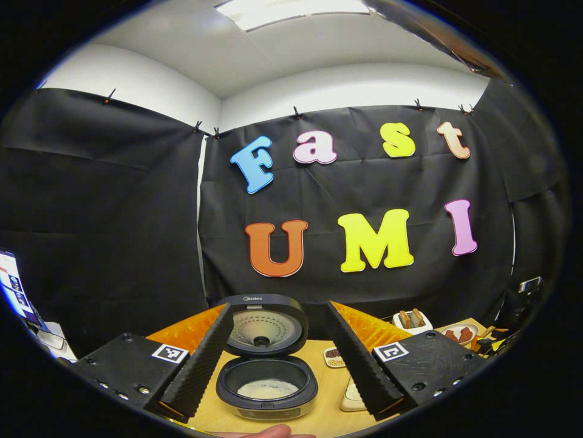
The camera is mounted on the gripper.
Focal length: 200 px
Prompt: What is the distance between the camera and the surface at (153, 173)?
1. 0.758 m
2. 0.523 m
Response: 1. 0.758 m

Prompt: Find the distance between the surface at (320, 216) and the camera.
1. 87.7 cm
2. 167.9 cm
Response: 1. 87.7 cm

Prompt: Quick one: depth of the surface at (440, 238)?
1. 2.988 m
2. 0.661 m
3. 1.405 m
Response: 2. 0.661 m

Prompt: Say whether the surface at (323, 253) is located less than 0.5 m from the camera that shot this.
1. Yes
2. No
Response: 2. No

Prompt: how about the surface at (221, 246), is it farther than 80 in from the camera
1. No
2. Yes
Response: 1. No

